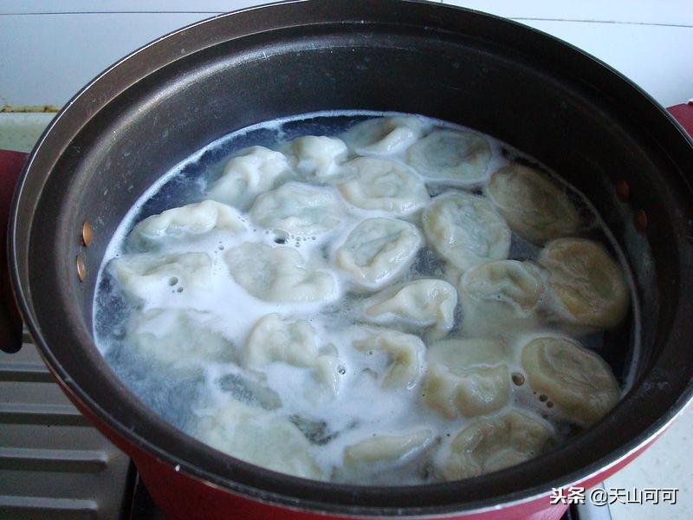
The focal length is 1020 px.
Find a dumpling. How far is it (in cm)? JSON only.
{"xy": [258, 438], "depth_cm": 42.0}
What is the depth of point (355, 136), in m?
0.558
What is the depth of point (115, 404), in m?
0.364
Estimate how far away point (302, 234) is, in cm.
50.5
